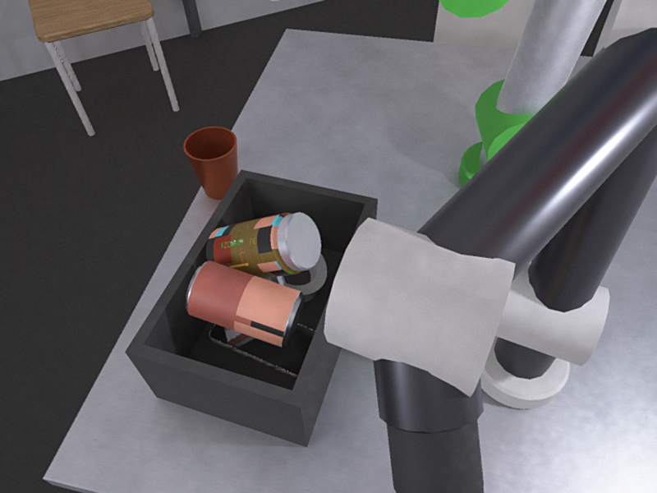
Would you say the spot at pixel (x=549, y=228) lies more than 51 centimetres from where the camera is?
No
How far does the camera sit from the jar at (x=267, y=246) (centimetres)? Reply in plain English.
In camera coordinates, the jar at (x=267, y=246) has a depth of 56.8 centimetres.
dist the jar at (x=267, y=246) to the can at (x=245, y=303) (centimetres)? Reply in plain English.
The real-world distance between the jar at (x=267, y=246) and the can at (x=245, y=303) is approximately 6.8 centimetres.
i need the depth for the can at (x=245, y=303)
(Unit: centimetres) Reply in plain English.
Relative to the camera, the can at (x=245, y=303) sits at a depth of 55.2 centimetres.
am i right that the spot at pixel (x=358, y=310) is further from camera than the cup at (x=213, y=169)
No
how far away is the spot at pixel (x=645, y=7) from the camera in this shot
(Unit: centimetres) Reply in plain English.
The camera is separated from the spot at pixel (x=645, y=7) by 35.8 centimetres.
